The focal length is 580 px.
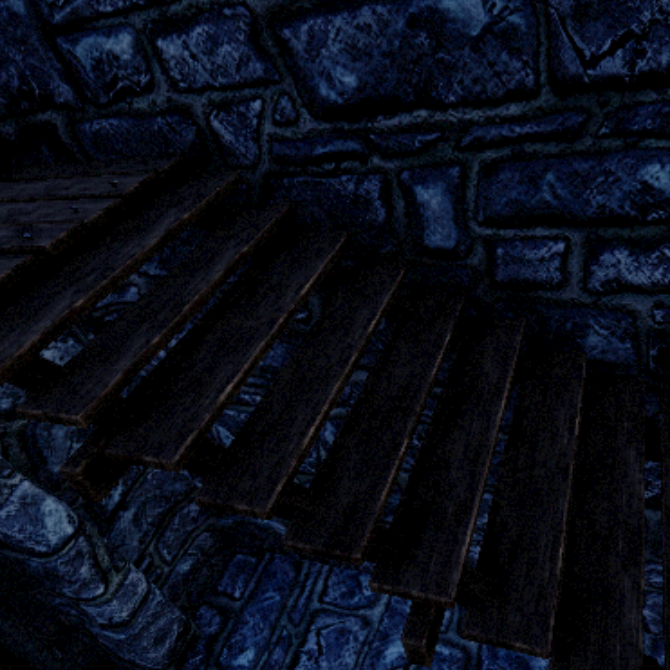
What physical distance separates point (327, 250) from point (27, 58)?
2.22 meters

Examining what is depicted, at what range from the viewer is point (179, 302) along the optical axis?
2.78 metres

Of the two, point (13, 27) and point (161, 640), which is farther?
point (161, 640)

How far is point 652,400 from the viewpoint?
346 cm

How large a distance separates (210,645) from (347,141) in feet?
17.6

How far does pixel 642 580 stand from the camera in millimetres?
2308

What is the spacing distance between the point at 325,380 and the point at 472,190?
1.35m

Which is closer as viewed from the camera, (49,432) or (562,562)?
(562,562)

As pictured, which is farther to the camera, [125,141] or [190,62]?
[125,141]

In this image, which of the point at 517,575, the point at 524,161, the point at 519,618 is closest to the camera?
the point at 519,618

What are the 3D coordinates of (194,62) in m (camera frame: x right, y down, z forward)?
(-0.75, -1.49, 3.36)

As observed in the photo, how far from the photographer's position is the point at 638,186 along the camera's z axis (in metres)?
2.77

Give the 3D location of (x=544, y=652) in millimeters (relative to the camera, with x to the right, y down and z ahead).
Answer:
(786, 1188, 2022)

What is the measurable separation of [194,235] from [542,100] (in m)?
2.46

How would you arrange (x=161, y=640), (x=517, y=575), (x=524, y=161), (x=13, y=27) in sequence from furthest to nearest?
(x=161, y=640) → (x=13, y=27) → (x=524, y=161) → (x=517, y=575)

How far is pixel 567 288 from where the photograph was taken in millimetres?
3246

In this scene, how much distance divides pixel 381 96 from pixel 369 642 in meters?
5.04

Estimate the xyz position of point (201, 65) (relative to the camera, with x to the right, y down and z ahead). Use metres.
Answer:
(-0.71, -1.47, 3.36)

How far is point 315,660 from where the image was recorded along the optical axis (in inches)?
222

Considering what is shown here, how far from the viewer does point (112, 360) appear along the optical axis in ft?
8.19

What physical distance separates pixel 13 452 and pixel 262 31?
3.48m

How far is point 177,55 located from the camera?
3.38m

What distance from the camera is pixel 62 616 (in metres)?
5.54
